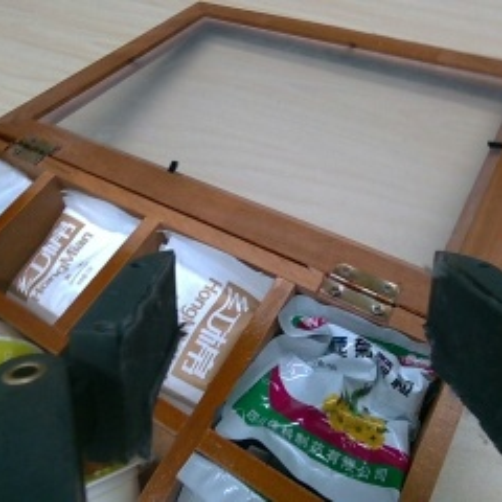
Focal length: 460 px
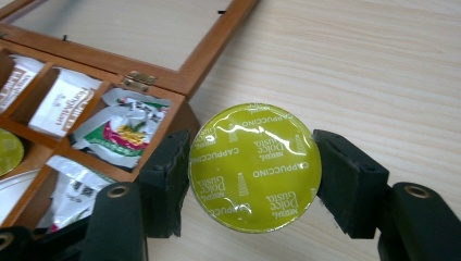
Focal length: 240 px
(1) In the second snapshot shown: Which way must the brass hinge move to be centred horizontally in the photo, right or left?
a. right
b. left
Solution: a
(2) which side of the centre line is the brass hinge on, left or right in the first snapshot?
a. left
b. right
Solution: b
